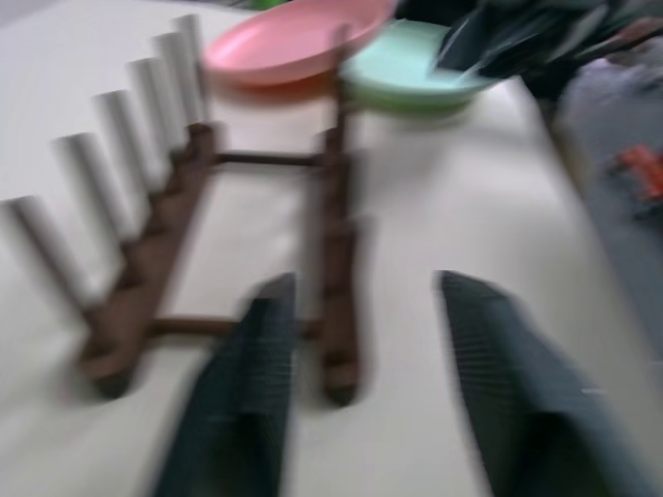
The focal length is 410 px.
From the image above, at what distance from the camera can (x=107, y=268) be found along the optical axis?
23.1cm

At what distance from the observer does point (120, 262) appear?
20.7cm

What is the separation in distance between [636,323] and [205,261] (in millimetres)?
250

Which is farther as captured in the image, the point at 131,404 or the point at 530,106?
the point at 530,106

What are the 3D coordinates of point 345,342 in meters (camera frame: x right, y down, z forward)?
(0.006, 0.041, 0.186)

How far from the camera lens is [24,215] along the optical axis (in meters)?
0.146

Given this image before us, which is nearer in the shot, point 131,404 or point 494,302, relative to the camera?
point 494,302

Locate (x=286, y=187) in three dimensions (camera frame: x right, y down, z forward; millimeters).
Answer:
(-33, -46, 298)

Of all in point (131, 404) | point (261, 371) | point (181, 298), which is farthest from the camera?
point (181, 298)

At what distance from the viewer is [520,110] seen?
0.423m

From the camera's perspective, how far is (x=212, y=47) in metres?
0.439

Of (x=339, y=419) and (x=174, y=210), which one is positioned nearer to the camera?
(x=339, y=419)

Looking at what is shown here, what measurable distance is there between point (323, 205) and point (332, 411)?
125 millimetres

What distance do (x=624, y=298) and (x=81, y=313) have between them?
28.8cm

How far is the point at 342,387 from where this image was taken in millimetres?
175

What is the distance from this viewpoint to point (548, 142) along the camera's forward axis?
378 mm

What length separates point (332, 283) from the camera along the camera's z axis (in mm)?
209

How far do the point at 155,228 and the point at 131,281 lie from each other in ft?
0.136

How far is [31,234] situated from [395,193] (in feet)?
0.727

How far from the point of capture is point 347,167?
0.268m

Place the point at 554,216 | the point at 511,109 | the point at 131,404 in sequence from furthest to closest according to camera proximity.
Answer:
the point at 511,109, the point at 554,216, the point at 131,404

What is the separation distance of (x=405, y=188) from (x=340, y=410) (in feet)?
0.588

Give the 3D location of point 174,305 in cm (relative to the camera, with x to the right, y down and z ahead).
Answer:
(-8.3, 2.9, 21.6)
